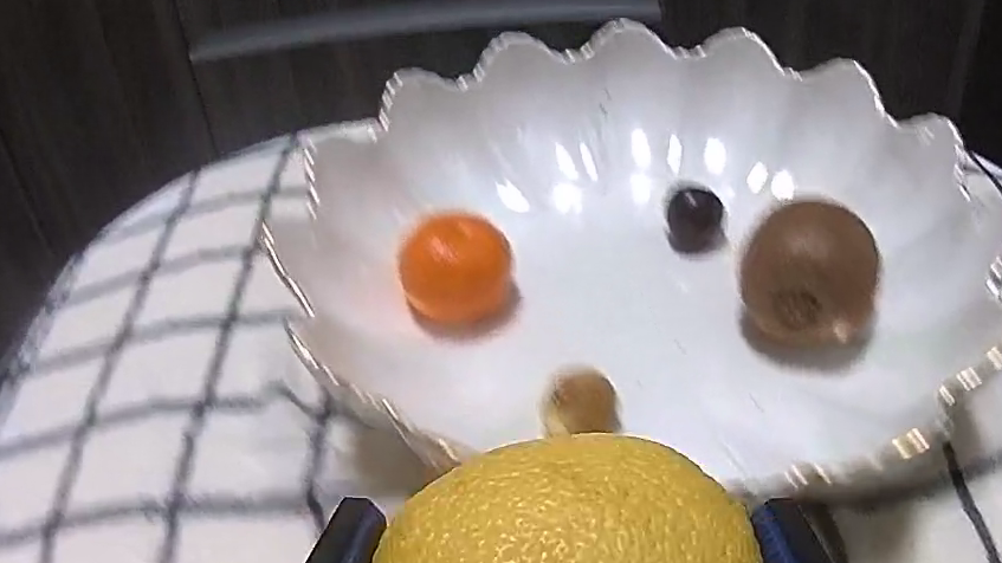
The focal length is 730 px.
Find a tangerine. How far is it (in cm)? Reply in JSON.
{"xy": [454, 270], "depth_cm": 28.1}
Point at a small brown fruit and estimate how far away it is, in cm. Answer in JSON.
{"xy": [582, 403], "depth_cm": 24.4}
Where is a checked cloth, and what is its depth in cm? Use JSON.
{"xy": [127, 374], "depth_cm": 29.6}
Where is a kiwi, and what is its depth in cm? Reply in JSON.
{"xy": [813, 270], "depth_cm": 25.5}
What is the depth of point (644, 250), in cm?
33.6
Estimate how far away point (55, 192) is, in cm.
91.8
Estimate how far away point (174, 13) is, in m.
0.756
